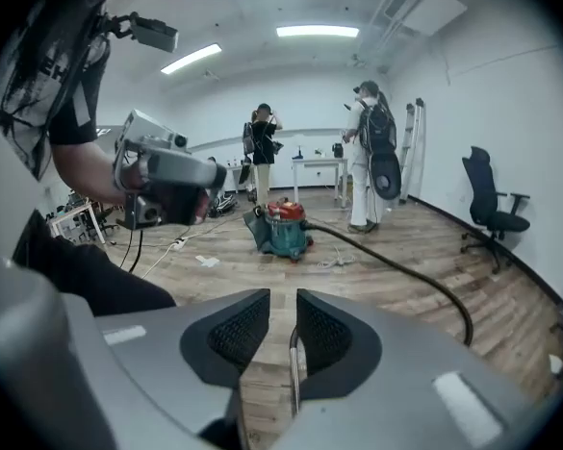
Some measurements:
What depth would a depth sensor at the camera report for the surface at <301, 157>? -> About 6.5 feet
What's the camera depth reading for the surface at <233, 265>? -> About 3.7 feet
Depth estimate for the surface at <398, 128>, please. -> About 7.2 feet
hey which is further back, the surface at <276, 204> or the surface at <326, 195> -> The surface at <326, 195>
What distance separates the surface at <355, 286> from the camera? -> About 2.7 feet
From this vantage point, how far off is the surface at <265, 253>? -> About 4.1 feet
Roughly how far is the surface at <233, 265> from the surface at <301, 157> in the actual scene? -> About 5.6 feet
